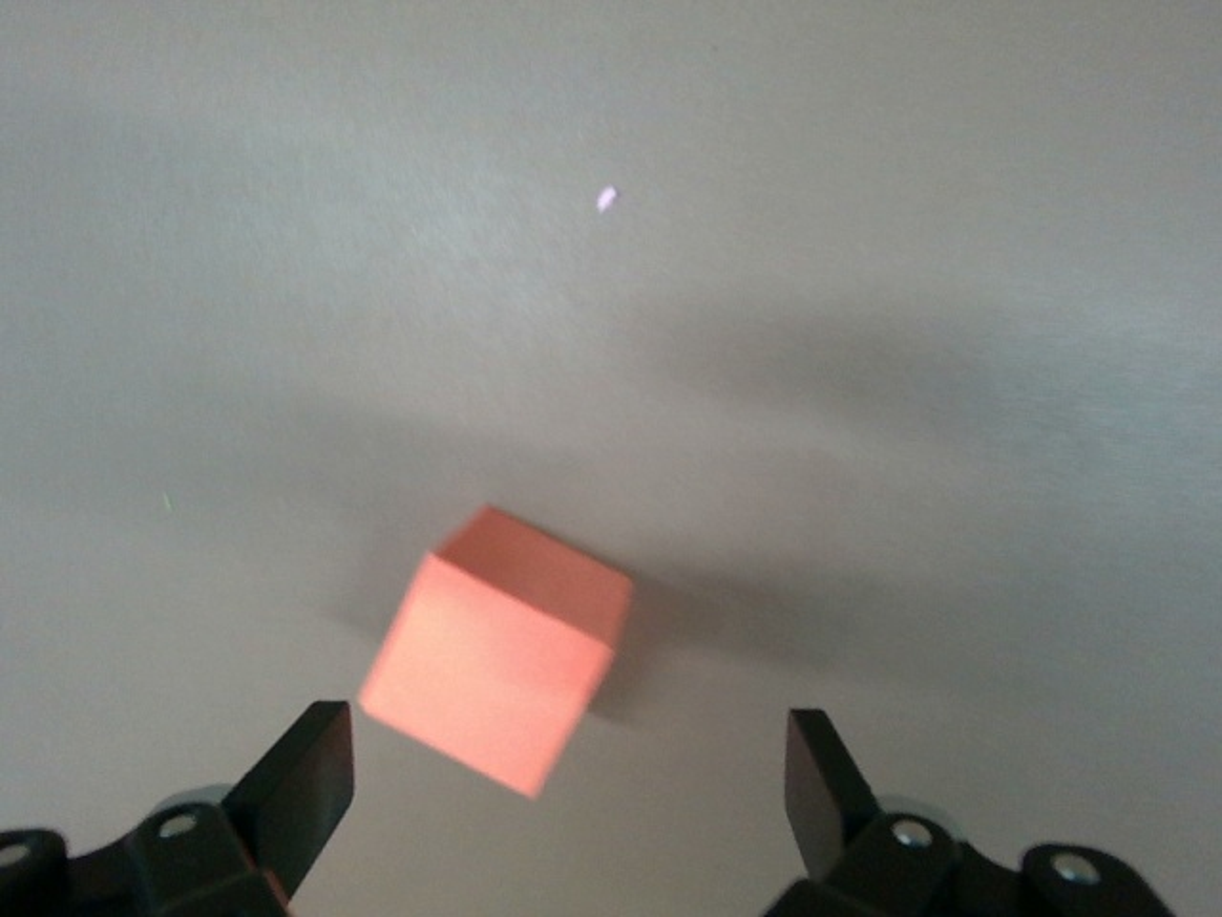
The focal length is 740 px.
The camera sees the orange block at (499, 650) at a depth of 226 millimetres.
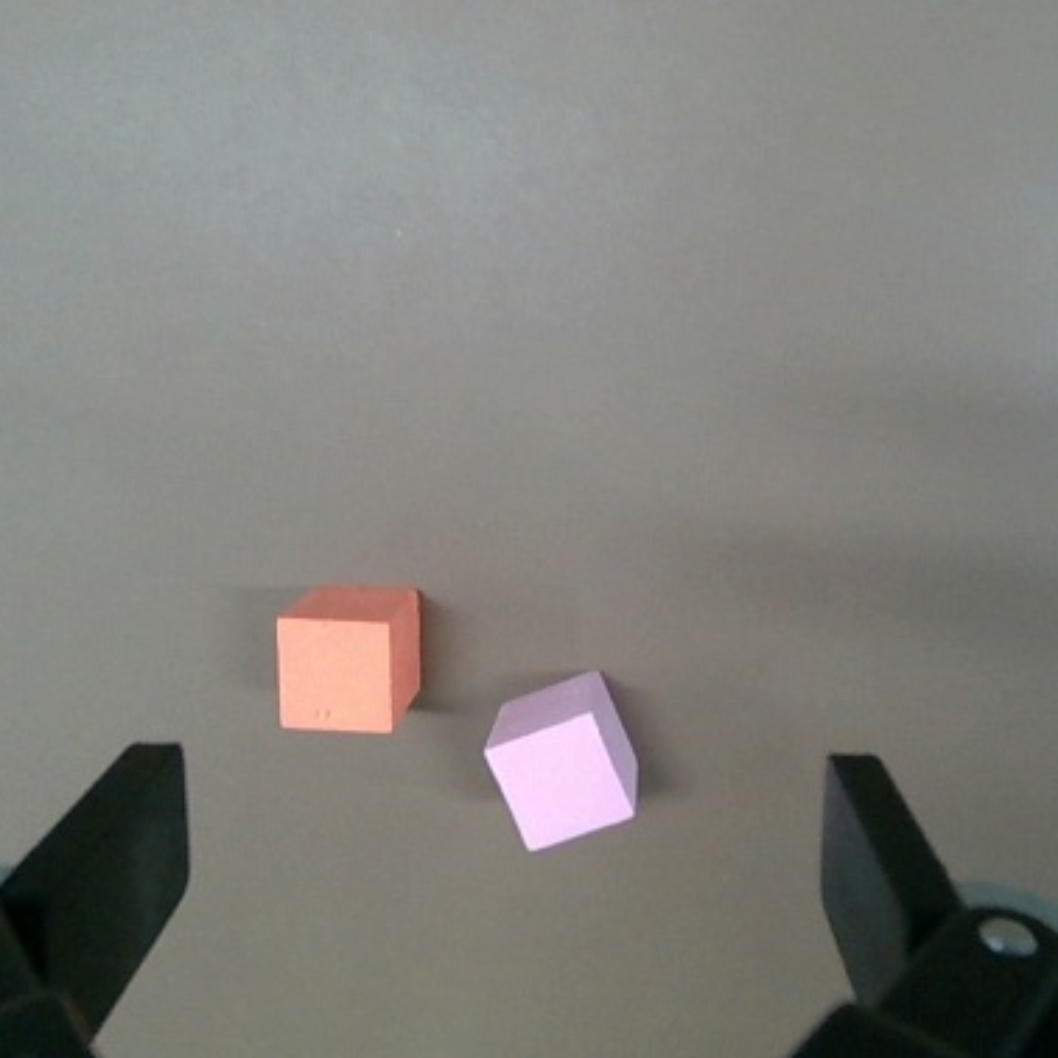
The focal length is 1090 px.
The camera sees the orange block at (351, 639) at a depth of 556 millimetres.
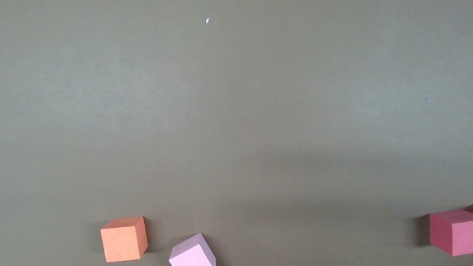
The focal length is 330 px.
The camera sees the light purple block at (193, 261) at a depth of 558 millimetres.
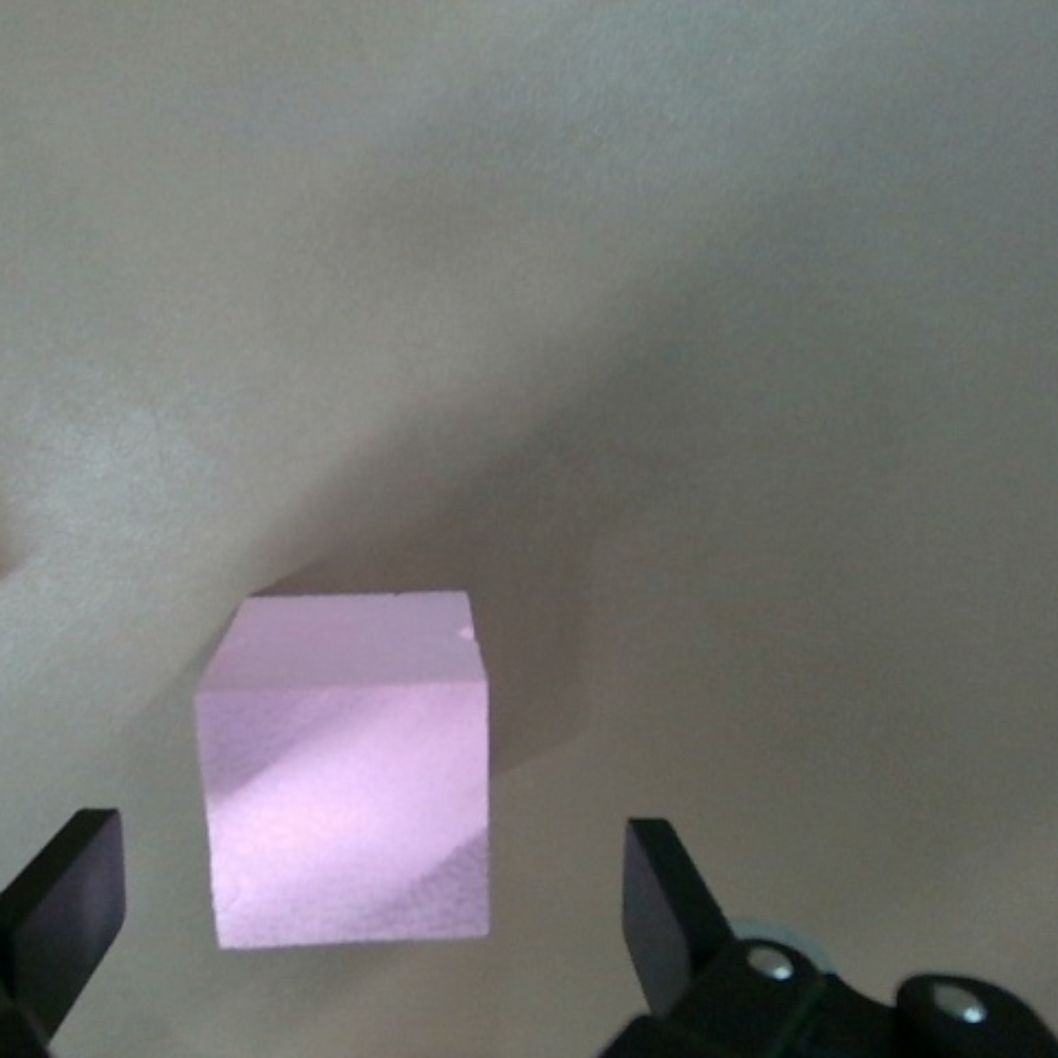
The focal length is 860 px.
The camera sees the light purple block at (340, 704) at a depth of 172 millimetres.
